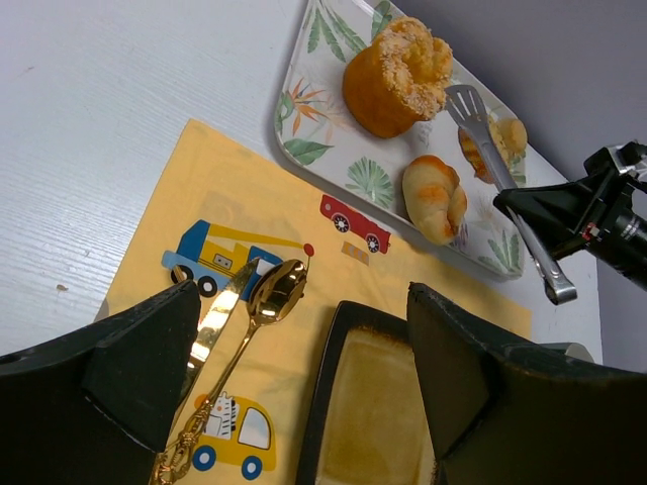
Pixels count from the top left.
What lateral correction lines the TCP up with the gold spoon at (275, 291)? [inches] The left/right displacement of the gold spoon at (275, 291) relative to the tool tip is 1.2 in left.
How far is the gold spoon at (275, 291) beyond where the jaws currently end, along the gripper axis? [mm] Looking down the gripper's axis, the fingertips are behind the gold spoon at (275, 291) by 102 mm.
